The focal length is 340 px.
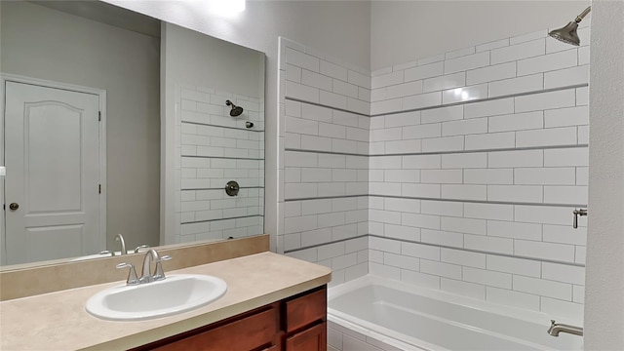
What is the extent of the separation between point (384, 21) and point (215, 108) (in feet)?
5.36

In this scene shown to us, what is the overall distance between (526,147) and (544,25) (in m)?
0.71

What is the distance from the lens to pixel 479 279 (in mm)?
2254

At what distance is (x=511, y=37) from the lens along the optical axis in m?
2.12

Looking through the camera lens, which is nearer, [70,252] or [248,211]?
[70,252]

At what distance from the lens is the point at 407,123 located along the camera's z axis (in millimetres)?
2586

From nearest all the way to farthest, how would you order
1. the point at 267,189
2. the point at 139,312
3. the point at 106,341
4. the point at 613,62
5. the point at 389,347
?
the point at 613,62, the point at 106,341, the point at 139,312, the point at 389,347, the point at 267,189

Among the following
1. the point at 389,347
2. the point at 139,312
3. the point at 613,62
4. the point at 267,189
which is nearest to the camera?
the point at 613,62

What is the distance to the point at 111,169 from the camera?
59.5 inches

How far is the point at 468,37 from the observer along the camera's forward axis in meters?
2.30

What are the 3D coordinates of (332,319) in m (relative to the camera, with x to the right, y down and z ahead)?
(0.12, 0.85, 2.03)

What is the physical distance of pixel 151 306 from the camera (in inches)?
53.1

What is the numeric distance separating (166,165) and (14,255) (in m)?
0.66

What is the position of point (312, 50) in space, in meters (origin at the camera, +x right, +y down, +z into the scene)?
(0.00, -0.84, 2.31)

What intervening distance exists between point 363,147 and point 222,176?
126 cm

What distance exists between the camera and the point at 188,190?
1.75 meters

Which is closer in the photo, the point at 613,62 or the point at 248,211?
the point at 613,62

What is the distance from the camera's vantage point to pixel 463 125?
2.31m

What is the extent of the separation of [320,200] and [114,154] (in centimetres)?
130

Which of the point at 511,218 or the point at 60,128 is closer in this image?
the point at 60,128

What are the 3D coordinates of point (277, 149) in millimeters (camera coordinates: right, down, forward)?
(-211, -158, 2102)

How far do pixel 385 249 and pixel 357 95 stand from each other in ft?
4.02

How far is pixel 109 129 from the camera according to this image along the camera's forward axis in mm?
1497
